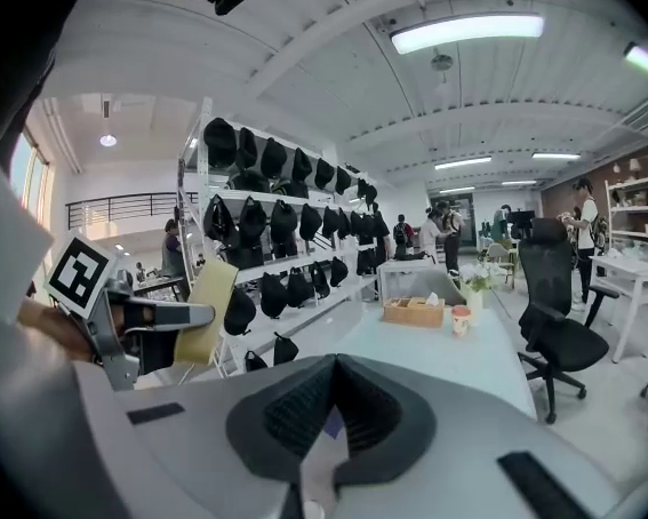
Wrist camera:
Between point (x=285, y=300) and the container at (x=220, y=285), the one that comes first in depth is the container at (x=220, y=285).
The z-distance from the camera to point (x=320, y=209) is 142 cm.
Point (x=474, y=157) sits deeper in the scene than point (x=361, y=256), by 123 cm.
